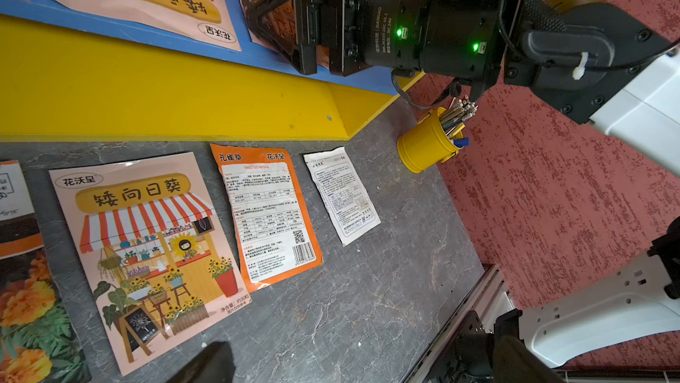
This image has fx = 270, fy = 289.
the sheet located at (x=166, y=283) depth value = 26.0 cm
